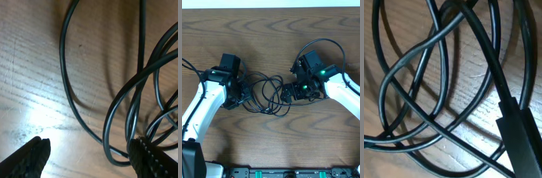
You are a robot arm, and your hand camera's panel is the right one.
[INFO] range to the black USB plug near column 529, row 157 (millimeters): 101
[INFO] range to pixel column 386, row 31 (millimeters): 181
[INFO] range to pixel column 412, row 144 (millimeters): 192
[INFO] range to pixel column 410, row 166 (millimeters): 200
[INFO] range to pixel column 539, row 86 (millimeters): 135
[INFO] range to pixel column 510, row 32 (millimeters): 137
